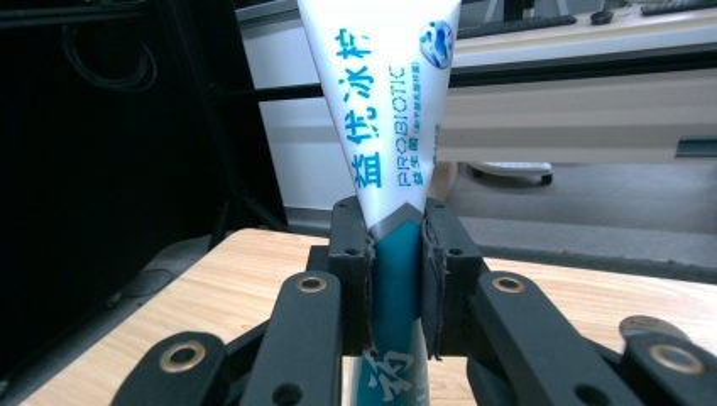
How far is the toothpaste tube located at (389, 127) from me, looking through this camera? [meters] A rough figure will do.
0.08 meters
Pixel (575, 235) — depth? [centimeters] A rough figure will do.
143 centimeters
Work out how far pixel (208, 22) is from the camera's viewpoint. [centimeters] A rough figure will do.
133 centimeters
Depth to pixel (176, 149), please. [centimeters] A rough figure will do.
146 centimeters
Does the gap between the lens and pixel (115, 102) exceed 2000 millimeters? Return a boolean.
false
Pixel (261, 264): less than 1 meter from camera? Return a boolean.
true
